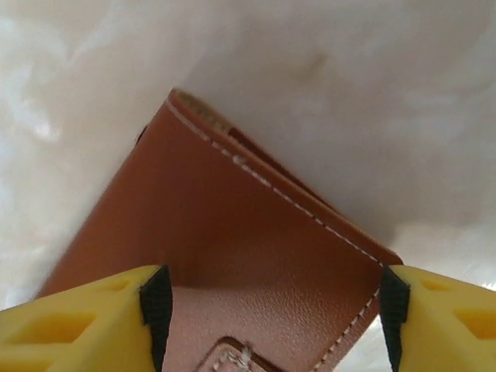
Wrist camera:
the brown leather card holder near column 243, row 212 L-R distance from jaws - left 8 millimetres
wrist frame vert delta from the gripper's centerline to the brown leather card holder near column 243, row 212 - up 11 millimetres
